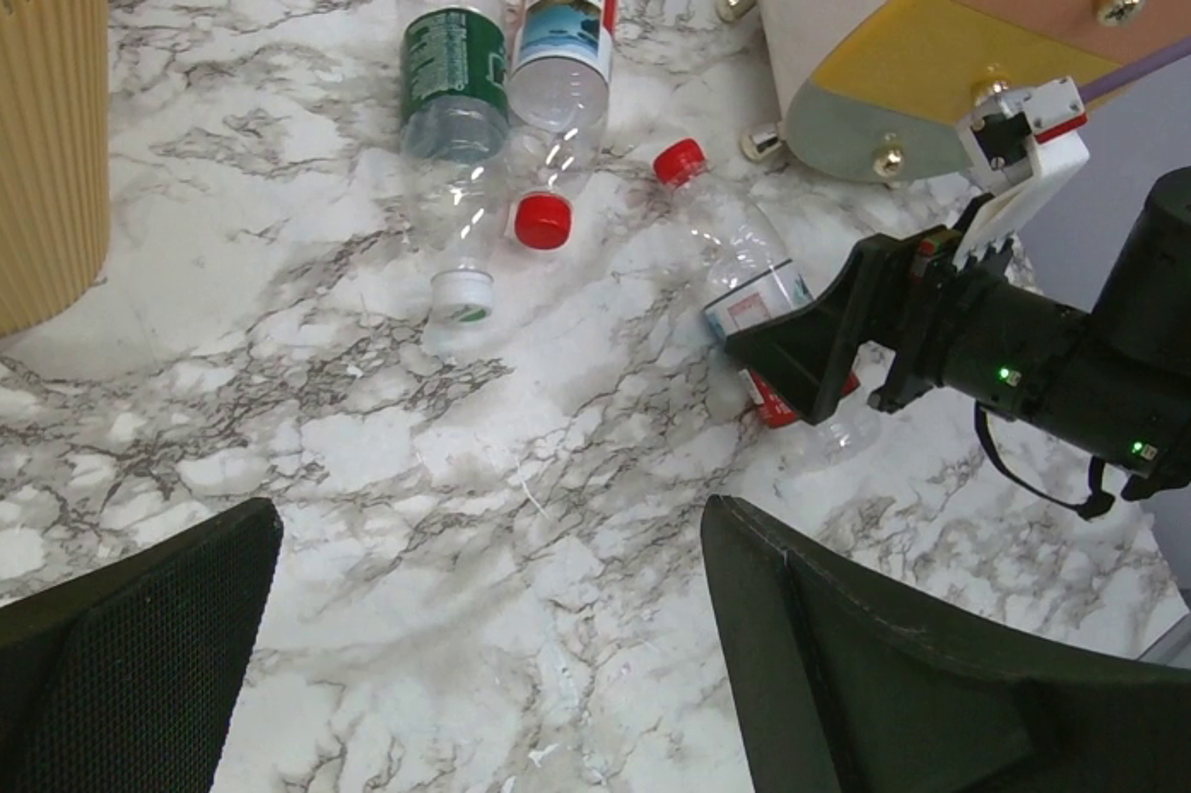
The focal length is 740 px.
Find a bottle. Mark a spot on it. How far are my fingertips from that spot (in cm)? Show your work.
Where the fingertips would meet: pixel (487, 512), depth ≈ 14.9 cm
Bottle: pixel (455, 50), depth ≈ 39.5 cm
Ahead = object depth − fingertip depth = 39.5 − 14.9 = 24.6 cm
Right of the fingertips ≈ -3.0 cm
Down from the fingertips ≈ -21.6 cm
Distance = √(ahead² + right² + down²) = √(24.6² + (-3.0)² + (-21.6)²) = 32.9 cm
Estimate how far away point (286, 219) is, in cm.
40.0
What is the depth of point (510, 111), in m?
0.45
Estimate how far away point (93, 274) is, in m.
0.35
